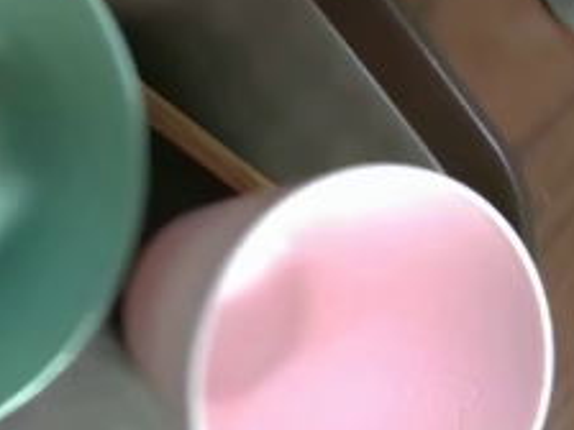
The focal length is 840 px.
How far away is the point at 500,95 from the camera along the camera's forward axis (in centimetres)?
26.9

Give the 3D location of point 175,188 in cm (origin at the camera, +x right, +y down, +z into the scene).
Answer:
(-3.0, -0.7, 22.2)

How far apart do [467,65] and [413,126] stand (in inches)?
1.12

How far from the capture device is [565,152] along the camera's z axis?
11.05 inches

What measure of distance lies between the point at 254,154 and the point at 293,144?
0.01 meters

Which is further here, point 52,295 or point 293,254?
point 293,254

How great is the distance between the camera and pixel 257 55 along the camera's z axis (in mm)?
231

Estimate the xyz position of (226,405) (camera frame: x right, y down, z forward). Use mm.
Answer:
(-17, 51, 222)

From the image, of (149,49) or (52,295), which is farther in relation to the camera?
(149,49)

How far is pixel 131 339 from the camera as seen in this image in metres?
0.21

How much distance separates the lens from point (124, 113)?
171 millimetres

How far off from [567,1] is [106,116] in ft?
0.53

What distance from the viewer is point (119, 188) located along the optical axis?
0.574 ft

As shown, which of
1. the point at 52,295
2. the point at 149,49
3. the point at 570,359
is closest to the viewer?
the point at 52,295

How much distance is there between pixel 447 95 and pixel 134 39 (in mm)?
93

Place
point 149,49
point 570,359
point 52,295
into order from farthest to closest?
point 570,359, point 149,49, point 52,295

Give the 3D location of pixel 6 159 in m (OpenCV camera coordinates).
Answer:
(-0.070, -0.014, 0.202)

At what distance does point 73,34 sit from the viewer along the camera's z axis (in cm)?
17.3

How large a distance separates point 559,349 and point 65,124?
0.591ft

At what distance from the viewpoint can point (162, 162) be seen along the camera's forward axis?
0.721 ft

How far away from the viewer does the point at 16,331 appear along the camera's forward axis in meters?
0.18

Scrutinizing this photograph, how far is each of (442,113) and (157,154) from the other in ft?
0.28
